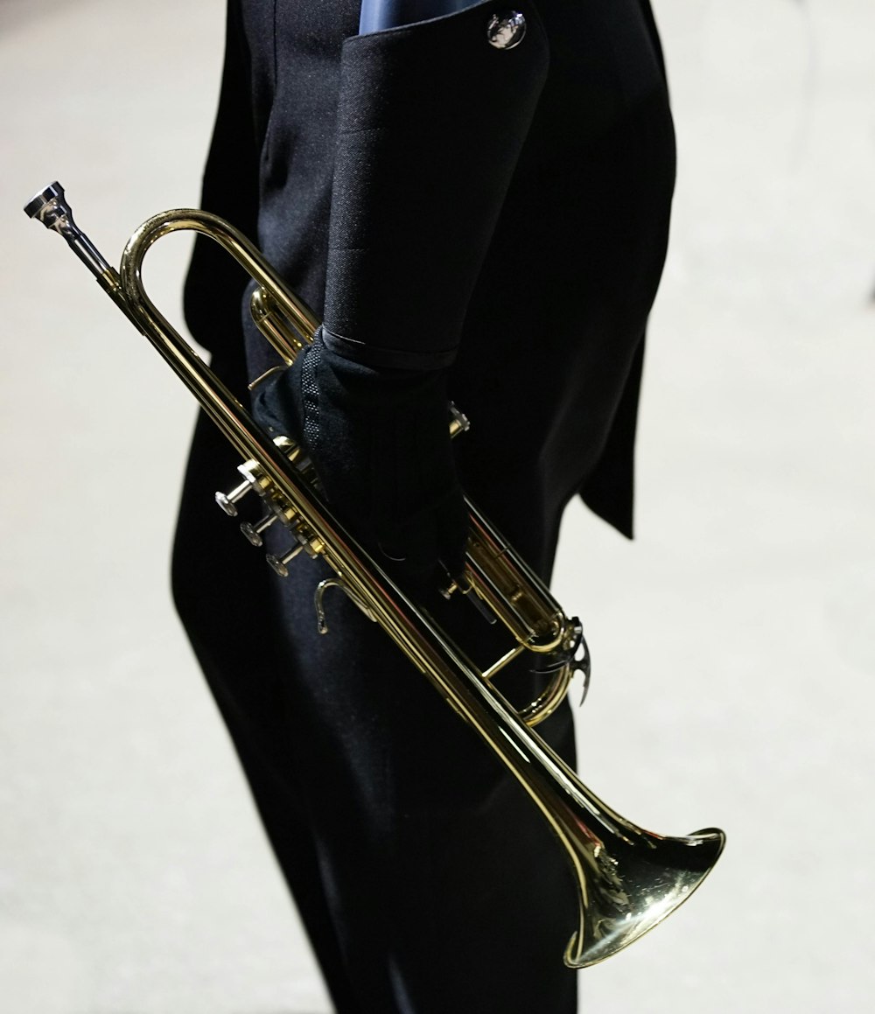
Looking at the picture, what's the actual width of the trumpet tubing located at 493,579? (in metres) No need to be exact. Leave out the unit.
0.12
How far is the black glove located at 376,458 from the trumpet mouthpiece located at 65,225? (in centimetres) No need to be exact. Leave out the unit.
24
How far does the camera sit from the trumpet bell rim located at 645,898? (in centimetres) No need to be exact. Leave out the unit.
115
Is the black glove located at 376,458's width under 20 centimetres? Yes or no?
Yes
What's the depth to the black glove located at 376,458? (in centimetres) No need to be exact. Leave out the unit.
106
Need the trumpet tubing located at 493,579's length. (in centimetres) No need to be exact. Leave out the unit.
57
